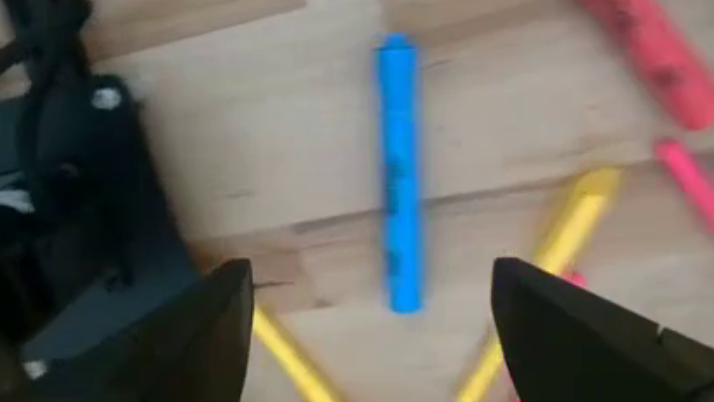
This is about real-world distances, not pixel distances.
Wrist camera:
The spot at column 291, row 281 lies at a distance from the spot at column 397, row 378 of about 3 in.
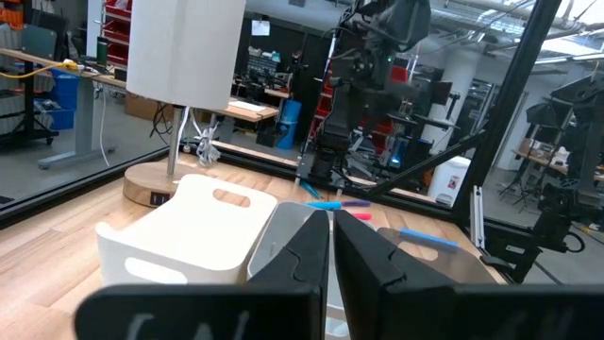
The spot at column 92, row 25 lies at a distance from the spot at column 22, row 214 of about 166 in.
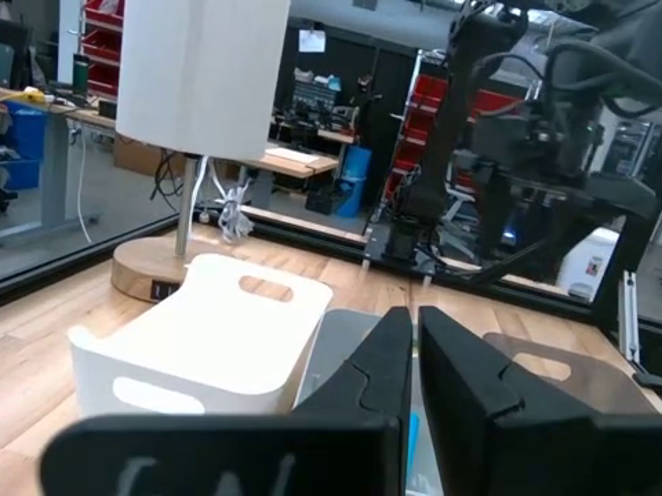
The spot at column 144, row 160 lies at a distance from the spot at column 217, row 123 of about 140 in.
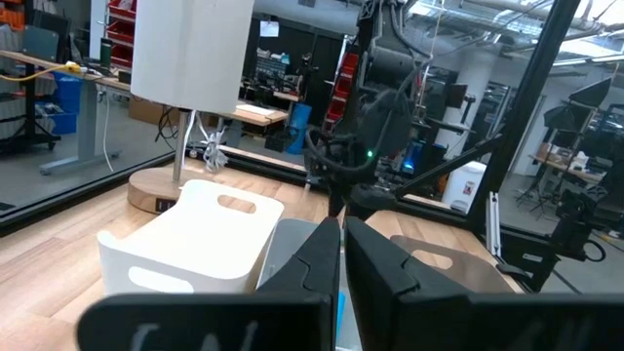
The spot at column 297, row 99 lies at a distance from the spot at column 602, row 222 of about 120 in.
